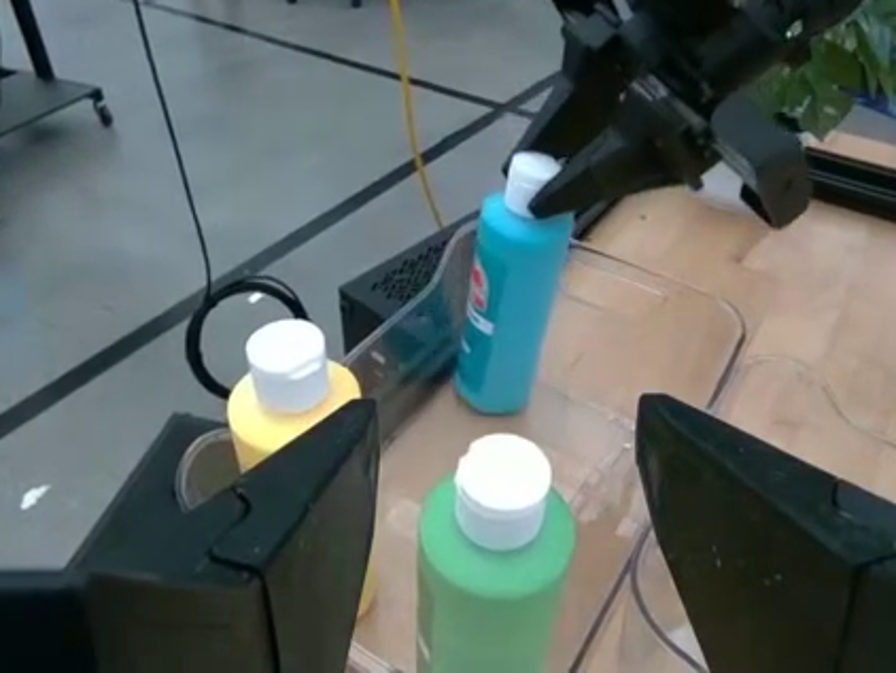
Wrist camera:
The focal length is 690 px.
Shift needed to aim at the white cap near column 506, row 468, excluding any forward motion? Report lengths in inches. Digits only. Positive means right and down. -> [+0.4, +2.3]
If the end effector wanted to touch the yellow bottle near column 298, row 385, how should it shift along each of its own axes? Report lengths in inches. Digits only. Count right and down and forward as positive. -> [-2.3, +2.1, +4.4]
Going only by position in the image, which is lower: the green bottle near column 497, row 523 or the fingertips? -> the green bottle near column 497, row 523
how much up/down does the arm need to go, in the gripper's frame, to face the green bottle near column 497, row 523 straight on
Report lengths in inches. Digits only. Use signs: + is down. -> +2.7
